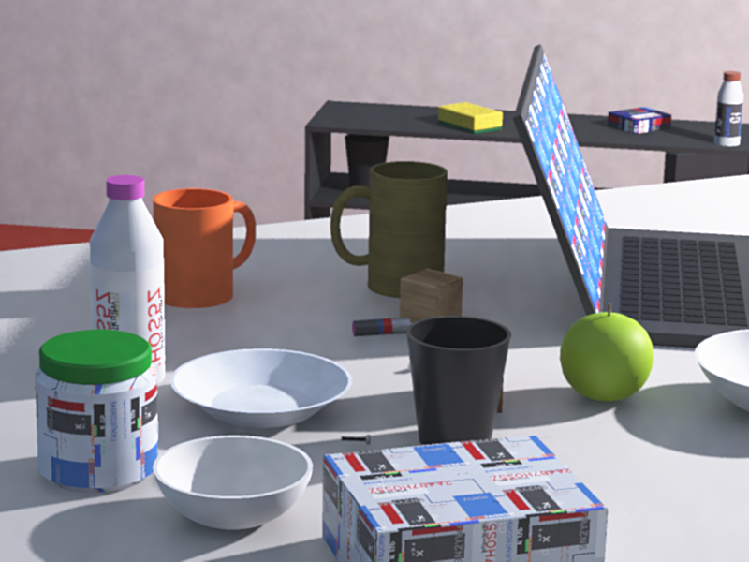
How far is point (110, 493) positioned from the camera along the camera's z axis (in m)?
1.363

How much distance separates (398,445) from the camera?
1458mm

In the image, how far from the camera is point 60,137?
527.6cm

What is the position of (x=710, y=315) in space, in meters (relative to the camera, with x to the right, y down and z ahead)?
(0.300, 0.031, 1.728)

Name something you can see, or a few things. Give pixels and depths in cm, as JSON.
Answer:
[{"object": "bottle", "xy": [128, 268], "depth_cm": 152.7}, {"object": "plate", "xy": [261, 386], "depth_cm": 155.9}]

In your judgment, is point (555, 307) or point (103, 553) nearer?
point (103, 553)

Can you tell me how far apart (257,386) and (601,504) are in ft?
1.383

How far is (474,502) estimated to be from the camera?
47.81 inches

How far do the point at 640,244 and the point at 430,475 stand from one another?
74.2cm

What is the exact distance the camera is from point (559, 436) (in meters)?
1.480

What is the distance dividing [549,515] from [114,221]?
0.492 m

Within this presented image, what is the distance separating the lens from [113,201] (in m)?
1.530

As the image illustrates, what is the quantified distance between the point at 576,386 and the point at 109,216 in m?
0.395

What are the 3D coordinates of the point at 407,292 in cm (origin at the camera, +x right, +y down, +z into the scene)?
(3.0, 1.0, 172.4)

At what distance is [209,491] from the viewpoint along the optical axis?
135.4 centimetres

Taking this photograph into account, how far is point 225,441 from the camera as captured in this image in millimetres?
1369

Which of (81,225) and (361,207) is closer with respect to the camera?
(361,207)

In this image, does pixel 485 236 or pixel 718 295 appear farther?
pixel 485 236
